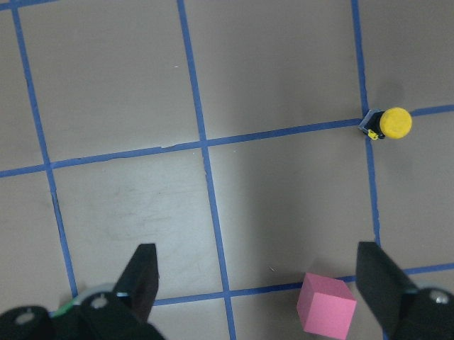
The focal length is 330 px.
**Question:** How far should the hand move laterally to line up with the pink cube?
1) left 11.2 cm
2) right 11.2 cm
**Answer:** 2

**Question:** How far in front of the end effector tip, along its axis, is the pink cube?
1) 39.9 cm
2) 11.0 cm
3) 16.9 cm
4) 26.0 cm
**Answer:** 4

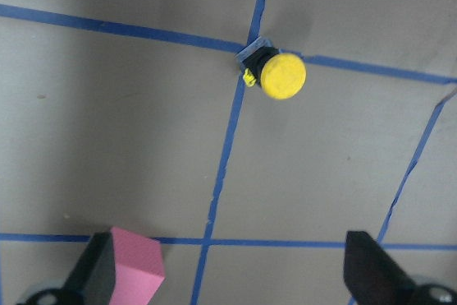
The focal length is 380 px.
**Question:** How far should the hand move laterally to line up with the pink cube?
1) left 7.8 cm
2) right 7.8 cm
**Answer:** 1

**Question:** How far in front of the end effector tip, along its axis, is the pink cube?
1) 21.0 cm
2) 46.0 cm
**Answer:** 1

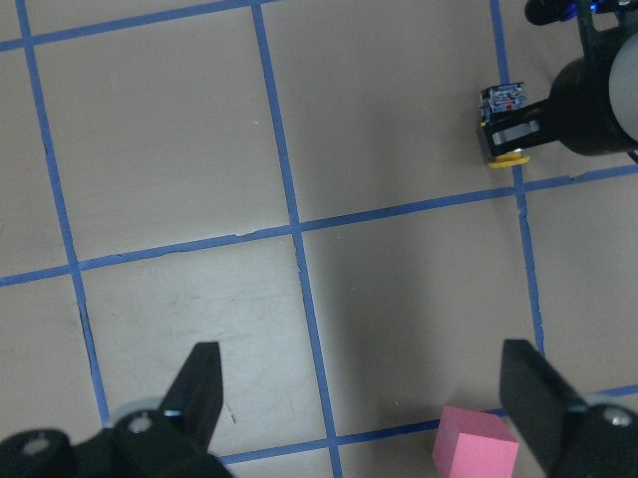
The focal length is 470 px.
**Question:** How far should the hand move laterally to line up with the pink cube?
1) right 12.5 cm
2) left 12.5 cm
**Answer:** 1

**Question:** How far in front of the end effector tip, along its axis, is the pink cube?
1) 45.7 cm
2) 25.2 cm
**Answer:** 2

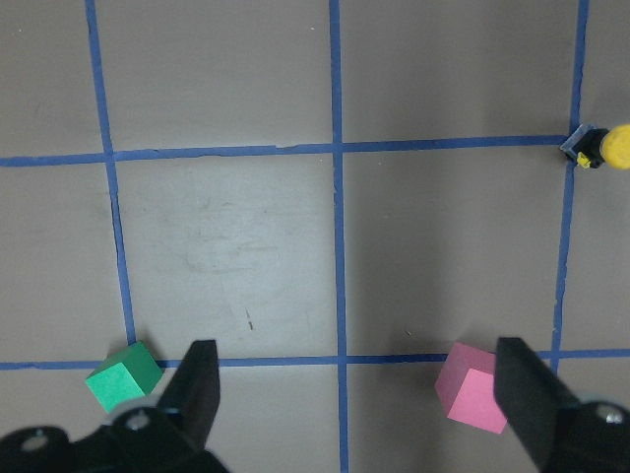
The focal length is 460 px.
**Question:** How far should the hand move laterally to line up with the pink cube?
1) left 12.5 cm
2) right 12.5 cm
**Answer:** 2

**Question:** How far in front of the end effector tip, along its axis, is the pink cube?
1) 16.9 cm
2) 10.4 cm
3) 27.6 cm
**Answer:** 3

